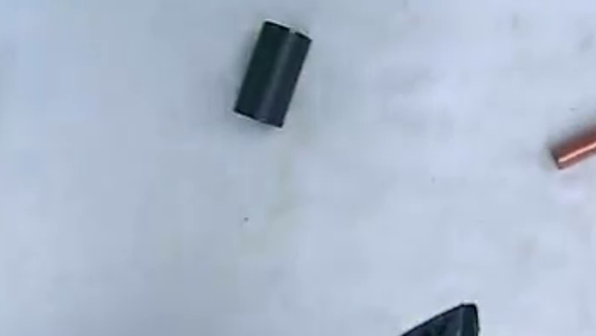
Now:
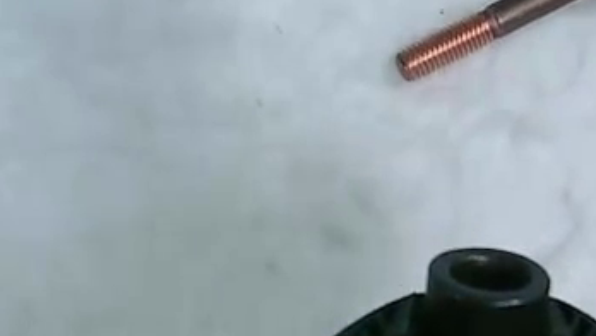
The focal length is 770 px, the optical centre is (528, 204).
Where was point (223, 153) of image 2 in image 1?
[418, 216]
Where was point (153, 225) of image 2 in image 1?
[372, 268]
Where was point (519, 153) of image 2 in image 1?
out of view
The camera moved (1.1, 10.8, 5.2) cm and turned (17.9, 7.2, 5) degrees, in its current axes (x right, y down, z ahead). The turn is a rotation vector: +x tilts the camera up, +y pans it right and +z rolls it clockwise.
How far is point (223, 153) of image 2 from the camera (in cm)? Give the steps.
Match in image 1: (418, 216)
Lens distortion: small
With the camera's turn undone = (418, 216) rotated by (-17.9, -7.2, -5) degrees = (319, 485)
Parallax in y = 485 - 153 = 332 px
Pixels from centre = 485 - 204 = 281 px
Depth = (focal length * move down - pixels from centre * move ahead) / parallax = (770 * 10.8 - 281 * 5.2) / 332 = (8316 - 1461.2) / 332 = 6854.8 / 332 = 20.6 cm
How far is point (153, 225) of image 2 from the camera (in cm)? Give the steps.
Match in image 1: (372, 268)
Lens distortion: small
With the camera's turn undone = (372, 268) rotated by (-17.9, -7.2, -5) degrees = (268, 553)
Parallax in y = 553 - 225 = 328 px
Pixels from centre = 553 - 204 = 349 px
Depth = (focal length * move down - pixels from centre * move ahead) / parallax = (770 * 10.8 - 349 * 5.2) / 328 = (8316 - 1814.8) / 328 = 6501.2 / 328 = 19.8 cm
